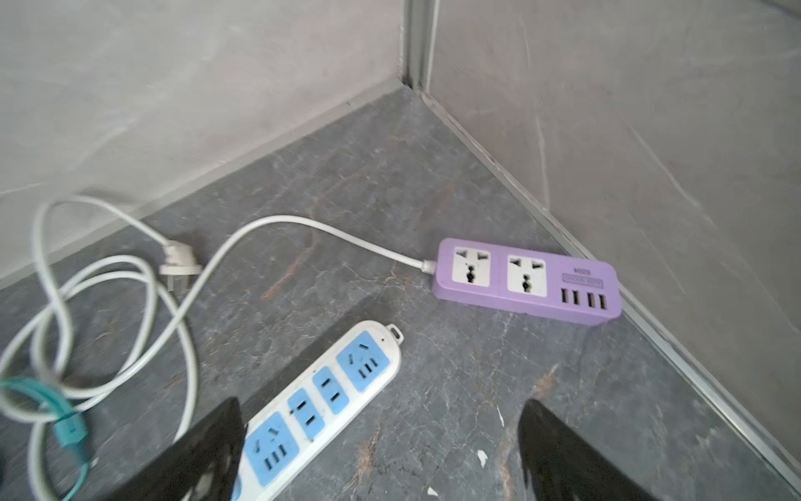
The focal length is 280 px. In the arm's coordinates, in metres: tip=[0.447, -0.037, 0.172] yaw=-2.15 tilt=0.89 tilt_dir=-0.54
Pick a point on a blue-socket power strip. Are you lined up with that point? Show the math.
Blue-socket power strip: at (320, 399)
Where the gripper would land if lowered vertically: (389, 394)
Error right in the picture ≈ -0.055 m
Error up in the picture ≈ -0.002 m
Picture right, in the arm's axes = (cos(yaw), sin(yaw)) = (cos(-2.15), sin(-2.15)) = (-0.547, -0.837)
Picture up, in the arm's axes = (-sin(yaw), cos(yaw)) = (0.837, -0.547)
Move = error right × picture right + error up × picture up = -0.055 × (-0.547, -0.837) + (-0.002) × (0.837, -0.547) = (0.028, 0.047) m
Target = tip + move = (0.447, -0.037) + (0.028, 0.047) = (0.475, 0.010) m
Distance to move = √(0.028² + 0.047²) = 0.055 m
Lined up (within 0.02 m)? 0.055 ≥ 0.02, so no
